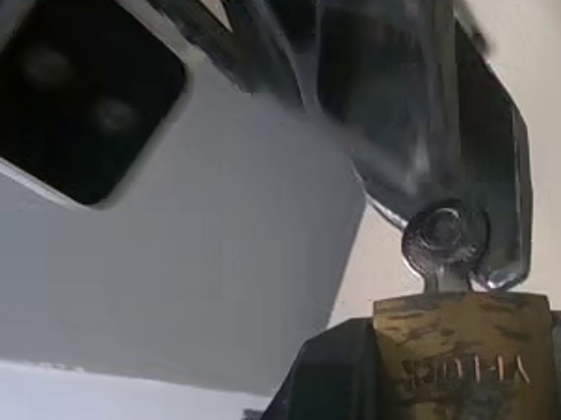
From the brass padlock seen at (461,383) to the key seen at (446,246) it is 0.020 m.
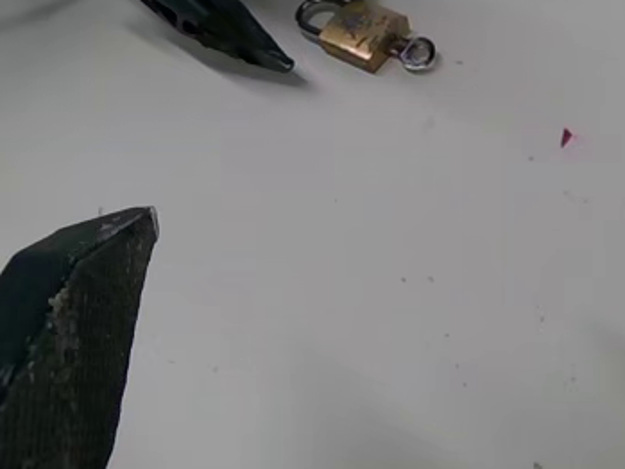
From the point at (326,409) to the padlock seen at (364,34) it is 0.125 m.
